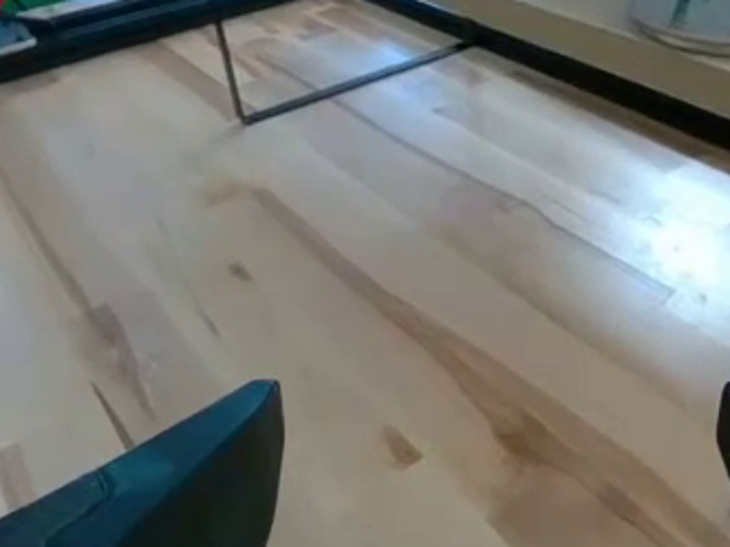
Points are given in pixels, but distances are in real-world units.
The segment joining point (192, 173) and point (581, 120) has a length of 24.9cm.
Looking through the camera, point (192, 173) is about 46.6cm away.
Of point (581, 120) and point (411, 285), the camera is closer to point (411, 285).
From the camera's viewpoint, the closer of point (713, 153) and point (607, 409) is point (607, 409).
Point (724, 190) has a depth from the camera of 38.0cm.
